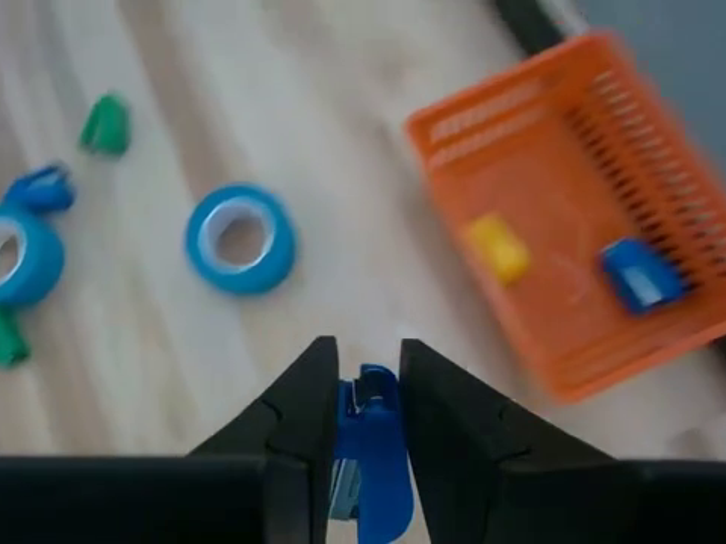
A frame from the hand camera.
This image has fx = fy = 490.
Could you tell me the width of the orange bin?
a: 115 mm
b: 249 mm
a: 115 mm
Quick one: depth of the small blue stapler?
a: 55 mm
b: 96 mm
b: 96 mm
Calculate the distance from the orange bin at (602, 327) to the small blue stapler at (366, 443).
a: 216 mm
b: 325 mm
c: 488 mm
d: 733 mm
a: 216 mm
